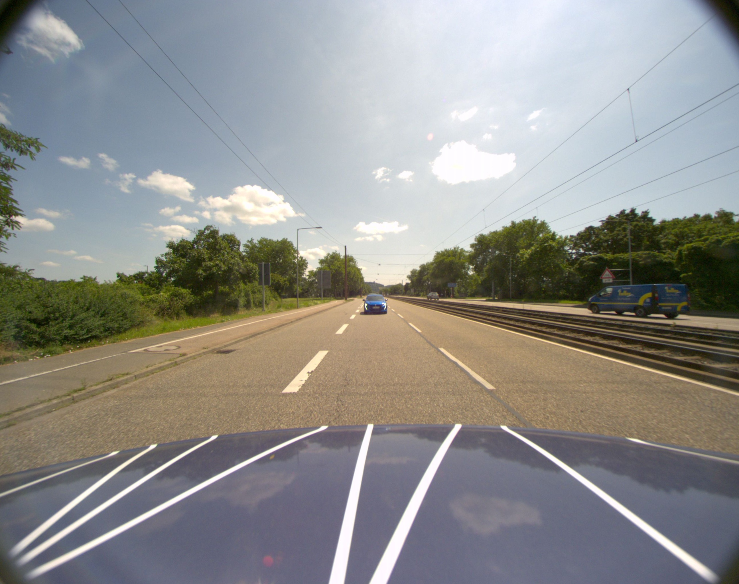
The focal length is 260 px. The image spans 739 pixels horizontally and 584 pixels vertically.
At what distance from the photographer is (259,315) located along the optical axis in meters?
17.9

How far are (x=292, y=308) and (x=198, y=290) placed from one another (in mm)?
9878

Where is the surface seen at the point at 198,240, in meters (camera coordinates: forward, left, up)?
(15.77, 10.46, 3.31)

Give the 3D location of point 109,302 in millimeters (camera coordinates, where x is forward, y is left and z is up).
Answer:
(8456, 8532, -236)

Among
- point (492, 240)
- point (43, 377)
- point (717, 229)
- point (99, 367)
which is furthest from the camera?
point (492, 240)

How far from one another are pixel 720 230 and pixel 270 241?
7239 centimetres

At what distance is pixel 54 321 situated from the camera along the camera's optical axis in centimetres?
665

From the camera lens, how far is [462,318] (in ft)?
49.5

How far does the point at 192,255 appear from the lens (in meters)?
14.2

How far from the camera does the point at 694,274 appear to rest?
2142cm

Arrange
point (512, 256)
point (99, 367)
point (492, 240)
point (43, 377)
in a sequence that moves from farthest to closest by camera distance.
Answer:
point (492, 240) → point (512, 256) → point (99, 367) → point (43, 377)

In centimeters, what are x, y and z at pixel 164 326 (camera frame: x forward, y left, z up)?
(983, 784, -120)

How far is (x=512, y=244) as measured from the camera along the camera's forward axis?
2025 inches

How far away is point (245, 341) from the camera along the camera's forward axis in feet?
30.6

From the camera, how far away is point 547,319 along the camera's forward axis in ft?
52.0

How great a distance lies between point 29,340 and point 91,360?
151 centimetres

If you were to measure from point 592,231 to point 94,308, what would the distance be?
159 ft

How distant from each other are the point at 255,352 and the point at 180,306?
7.37 m

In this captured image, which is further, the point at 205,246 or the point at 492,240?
the point at 492,240

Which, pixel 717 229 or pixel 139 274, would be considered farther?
pixel 139 274

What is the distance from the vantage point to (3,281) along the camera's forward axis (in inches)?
274

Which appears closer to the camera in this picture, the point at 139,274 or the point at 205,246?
the point at 205,246

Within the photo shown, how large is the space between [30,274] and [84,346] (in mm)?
2462
